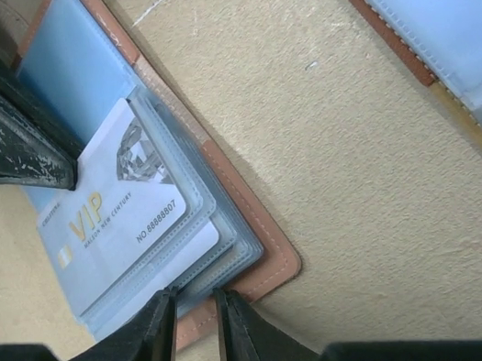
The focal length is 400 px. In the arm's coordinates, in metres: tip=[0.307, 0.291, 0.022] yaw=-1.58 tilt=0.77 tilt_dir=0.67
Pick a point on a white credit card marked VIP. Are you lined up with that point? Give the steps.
White credit card marked VIP: at (104, 221)
Spot straight below the gripper: (201, 279)
Offset right in the picture ≈ -0.046 m
Offset up in the picture ≈ 0.017 m
Picture right, in the arm's axes = (cos(yaw), sin(yaw)) = (cos(-1.58), sin(-1.58)) = (-0.009, -1.000)
Picture up, in the arm's axes = (-sin(yaw), cos(yaw)) = (1.000, -0.009)
Move = offset right · picture right + offset up · picture up = -0.046 · (-0.009, -1.000) + 0.017 · (1.000, -0.009) = (0.017, 0.046) m
New position = tip + move = (0.307, 0.291) + (0.017, 0.046) = (0.324, 0.337) m
Distance to move = √(0.017² + 0.046²) = 0.049 m
Lined up (within 0.02 m)? 0.049 ≥ 0.02, so no
